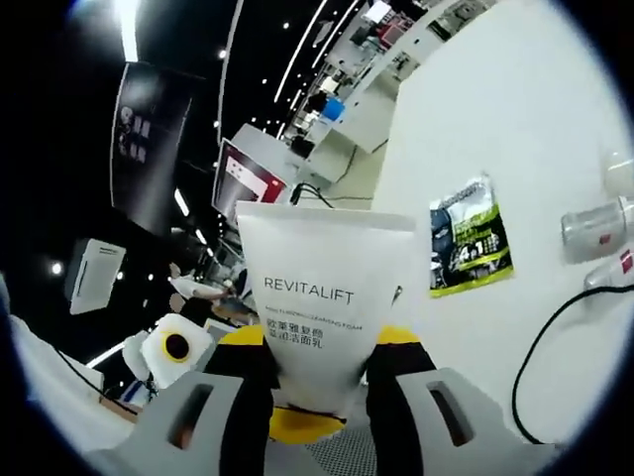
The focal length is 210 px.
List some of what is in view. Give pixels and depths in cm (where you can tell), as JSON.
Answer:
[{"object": "sachet", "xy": [468, 248], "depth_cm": 20.8}, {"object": "white tube", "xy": [324, 302], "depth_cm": 6.6}, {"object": "black cable", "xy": [539, 339]}, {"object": "clear bottle", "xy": [592, 226]}]

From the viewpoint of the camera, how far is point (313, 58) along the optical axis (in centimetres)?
426.1

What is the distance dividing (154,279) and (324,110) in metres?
4.96

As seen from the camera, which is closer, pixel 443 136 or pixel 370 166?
pixel 443 136

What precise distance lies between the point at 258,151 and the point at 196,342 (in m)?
4.98

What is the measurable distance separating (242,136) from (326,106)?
2.66 m

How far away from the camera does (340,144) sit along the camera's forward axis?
3.75 metres

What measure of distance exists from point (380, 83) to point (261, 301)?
3252 millimetres

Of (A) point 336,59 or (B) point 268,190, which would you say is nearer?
(B) point 268,190

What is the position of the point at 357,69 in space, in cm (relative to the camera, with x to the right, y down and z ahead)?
(101.7, -435.1, 422.4)

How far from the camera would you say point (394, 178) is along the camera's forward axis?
47.5 cm

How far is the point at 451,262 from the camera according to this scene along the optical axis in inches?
8.89

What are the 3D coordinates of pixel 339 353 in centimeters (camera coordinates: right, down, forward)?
(0.8, 4.8, 7.4)

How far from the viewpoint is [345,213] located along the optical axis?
0.06 m

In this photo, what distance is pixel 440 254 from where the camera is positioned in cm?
24.9

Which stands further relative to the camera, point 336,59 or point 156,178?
point 336,59

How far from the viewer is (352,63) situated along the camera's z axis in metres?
4.14

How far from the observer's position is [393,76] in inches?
100.24
